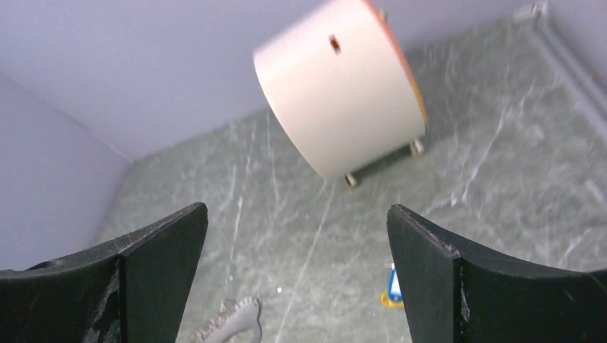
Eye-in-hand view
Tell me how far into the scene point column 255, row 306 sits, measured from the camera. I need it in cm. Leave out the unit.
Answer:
50.4
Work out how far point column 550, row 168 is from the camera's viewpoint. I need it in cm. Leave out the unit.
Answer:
41.0
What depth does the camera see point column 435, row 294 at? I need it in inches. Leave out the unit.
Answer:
3.6
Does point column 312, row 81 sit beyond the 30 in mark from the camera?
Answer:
no
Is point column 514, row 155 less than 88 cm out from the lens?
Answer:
yes
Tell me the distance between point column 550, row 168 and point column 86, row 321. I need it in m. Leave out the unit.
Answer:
0.507
